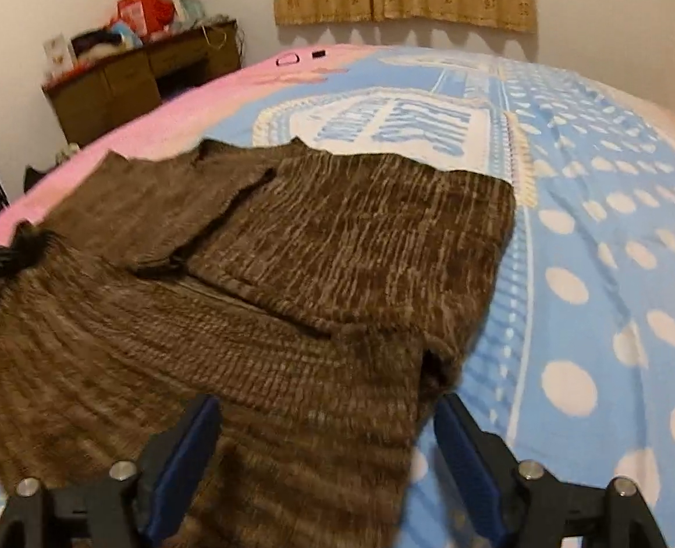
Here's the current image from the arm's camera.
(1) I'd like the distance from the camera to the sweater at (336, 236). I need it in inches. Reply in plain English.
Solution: The distance from the camera to the sweater at (336, 236) is 8 in.
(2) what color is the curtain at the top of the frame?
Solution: It's a yellowish-gold color.
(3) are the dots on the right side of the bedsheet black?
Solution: No, the dots there are white.
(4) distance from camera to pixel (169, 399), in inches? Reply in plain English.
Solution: Measured from the camera, pixel (169, 399) is 5 in away.
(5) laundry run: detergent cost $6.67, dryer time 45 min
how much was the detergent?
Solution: $6.67
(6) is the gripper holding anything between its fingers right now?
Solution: Nothing clearly gripped, fingers are open
